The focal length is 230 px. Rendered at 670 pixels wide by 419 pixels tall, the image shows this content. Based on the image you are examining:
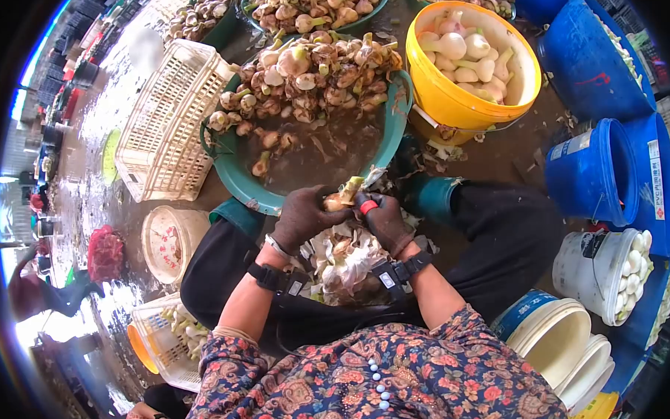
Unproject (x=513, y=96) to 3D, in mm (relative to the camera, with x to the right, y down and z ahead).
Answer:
(434, -281, 382)

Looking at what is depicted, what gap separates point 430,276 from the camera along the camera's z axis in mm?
332

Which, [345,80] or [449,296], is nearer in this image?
[449,296]

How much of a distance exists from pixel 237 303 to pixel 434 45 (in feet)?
1.967

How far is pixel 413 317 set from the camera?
37.7 centimetres

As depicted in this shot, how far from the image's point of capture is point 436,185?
472mm

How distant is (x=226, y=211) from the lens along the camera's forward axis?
515 mm

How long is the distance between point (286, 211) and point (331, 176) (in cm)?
26.7

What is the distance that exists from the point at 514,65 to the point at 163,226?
1220 mm

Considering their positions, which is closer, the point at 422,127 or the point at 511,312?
the point at 511,312

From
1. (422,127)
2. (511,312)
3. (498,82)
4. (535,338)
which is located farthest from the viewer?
(422,127)

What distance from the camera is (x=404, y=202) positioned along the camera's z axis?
60.2cm

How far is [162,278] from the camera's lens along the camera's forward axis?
2.011 feet

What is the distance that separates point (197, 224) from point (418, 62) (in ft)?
2.498

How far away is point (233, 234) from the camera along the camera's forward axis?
49.2 cm

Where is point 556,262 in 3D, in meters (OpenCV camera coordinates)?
(0.846, 0.202, 0.549)

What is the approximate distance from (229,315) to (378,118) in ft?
1.913

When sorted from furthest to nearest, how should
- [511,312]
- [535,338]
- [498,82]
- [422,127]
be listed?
[422,127], [511,312], [498,82], [535,338]

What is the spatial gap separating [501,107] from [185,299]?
70.8 cm

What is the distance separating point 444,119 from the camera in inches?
18.19

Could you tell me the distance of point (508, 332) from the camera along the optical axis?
15.13 inches

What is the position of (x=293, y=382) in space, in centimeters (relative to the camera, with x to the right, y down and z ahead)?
(-4.4, 17.2, 17.8)
